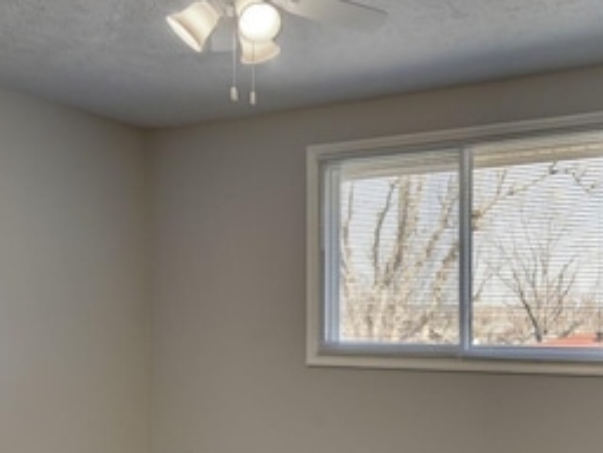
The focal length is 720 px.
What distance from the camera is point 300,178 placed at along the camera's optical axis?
4550 mm

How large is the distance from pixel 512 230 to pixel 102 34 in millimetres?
2095

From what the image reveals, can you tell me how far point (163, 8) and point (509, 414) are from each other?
95.5 inches

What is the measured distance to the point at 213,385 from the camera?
4815mm

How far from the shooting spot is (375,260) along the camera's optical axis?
14.0 feet

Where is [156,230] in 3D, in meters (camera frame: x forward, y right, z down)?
(5.25, -0.92, 0.05)

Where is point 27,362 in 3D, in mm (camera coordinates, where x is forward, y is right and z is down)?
(4566, -1510, 799)

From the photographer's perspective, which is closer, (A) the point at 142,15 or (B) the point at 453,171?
(A) the point at 142,15

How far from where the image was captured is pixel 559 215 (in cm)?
351

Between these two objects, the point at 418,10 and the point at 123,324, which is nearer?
the point at 418,10

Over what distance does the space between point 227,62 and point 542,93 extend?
5.16ft

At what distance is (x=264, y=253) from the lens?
15.3 ft

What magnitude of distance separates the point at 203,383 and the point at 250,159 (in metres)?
1.47

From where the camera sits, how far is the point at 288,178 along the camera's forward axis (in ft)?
15.1

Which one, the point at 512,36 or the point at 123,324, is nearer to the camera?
the point at 512,36

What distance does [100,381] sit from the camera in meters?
4.91

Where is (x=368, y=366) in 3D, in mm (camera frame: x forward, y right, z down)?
(4105, 384, 803)

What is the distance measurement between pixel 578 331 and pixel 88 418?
10.1 ft

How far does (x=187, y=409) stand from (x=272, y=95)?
2.10m

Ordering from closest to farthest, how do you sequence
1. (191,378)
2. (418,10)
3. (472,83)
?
(418,10) → (472,83) → (191,378)

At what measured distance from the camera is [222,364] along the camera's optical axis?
478 centimetres

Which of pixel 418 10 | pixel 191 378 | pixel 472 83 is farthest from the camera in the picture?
pixel 191 378

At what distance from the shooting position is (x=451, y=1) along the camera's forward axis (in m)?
2.91
